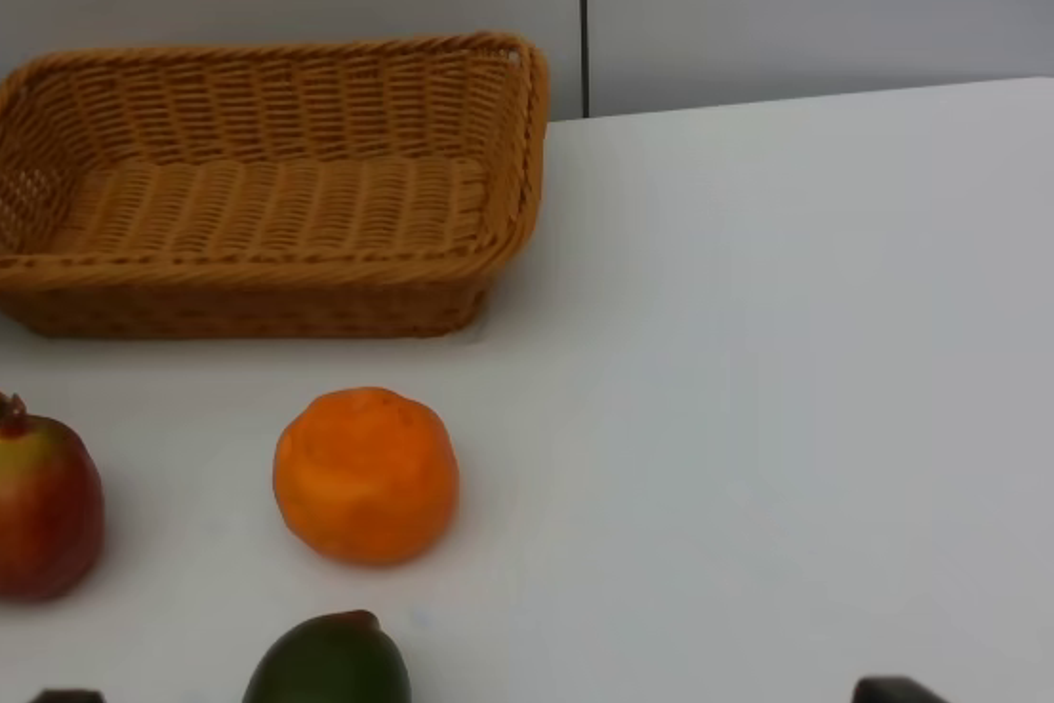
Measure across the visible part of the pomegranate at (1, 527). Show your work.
True span ≈ 8.0 cm
Edge pixels: (1, 395), (1, 601)
Span in pixels = 601 - 395 = 206 px
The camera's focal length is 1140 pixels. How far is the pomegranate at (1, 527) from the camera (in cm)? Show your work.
Distance from the camera = focal length · true span / span in pixels = 1140 · 8.0 / 206 = 44.3 cm
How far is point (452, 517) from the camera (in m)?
0.48
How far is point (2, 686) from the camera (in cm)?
44.8
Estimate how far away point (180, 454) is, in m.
0.52
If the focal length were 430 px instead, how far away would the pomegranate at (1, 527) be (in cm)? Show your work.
Distance from the camera = focal length · true span / span in pixels = 430 · 8.0 / 206 = 16.7 cm
